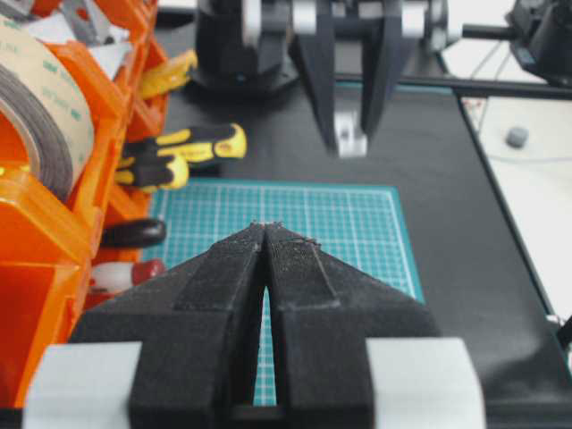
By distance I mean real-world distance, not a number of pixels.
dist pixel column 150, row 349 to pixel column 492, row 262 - 58.5 centimeters
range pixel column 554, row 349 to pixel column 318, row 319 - 53.3 centimeters
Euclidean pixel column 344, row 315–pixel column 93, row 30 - 32.0 centimeters
